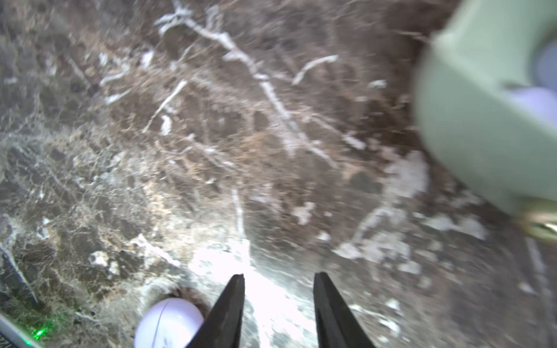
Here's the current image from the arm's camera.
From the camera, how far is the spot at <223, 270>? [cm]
16.0 centimetres
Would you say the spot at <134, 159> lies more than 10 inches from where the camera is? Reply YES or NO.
NO
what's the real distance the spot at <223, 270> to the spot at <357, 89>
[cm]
18.1 centimetres
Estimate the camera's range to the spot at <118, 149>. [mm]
168 millimetres
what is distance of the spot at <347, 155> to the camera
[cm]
16.4 centimetres
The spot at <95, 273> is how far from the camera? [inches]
6.4 inches
